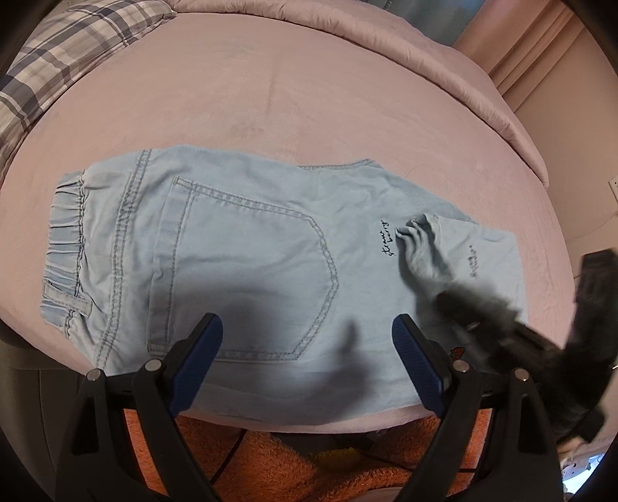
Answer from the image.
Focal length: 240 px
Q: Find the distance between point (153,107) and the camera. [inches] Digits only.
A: 6.8
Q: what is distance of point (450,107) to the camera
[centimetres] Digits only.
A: 44.1
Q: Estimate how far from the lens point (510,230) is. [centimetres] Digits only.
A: 29.3
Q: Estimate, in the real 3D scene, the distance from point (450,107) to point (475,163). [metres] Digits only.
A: 0.239
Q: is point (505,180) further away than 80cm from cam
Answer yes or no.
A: no
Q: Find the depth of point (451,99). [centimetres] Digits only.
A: 48.4
